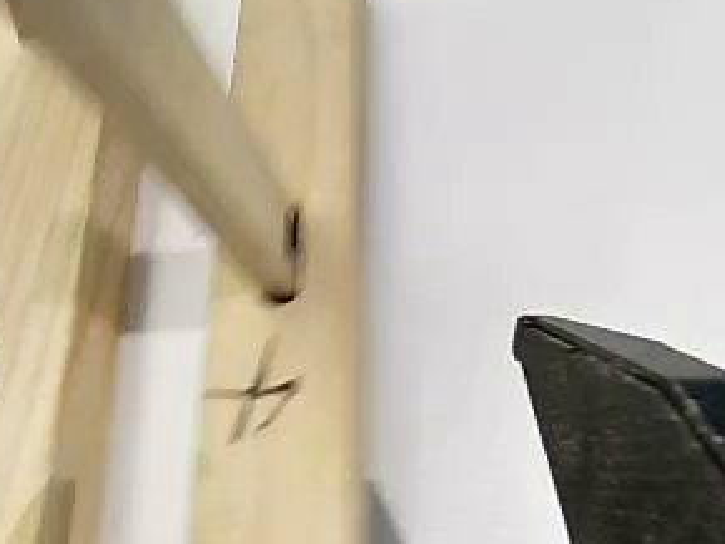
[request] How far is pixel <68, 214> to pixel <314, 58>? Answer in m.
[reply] roughly 0.081 metres
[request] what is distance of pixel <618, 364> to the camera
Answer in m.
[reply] roughly 0.081 metres
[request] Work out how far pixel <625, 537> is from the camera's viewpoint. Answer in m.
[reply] roughly 0.079 metres
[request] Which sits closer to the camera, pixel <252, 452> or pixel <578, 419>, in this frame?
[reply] pixel <578, 419>
